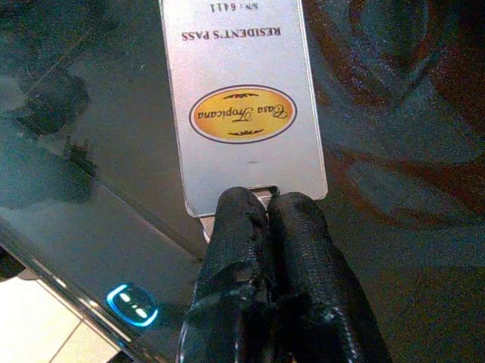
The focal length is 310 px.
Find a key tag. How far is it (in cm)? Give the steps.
Pixel: (238, 60)
Opposite edges: (173, 109), (313, 91)
Span in the image = √((313 - 173)² + (109 - 91)²) = 141 px
Physical span ≈ 5.3 cm
Distance from the camera = focal length × physical span / span in the image = 310 × 5.3 / 141 = 11.7 cm
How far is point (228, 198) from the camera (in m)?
0.09
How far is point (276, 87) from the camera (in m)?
0.11
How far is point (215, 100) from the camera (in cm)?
11.1
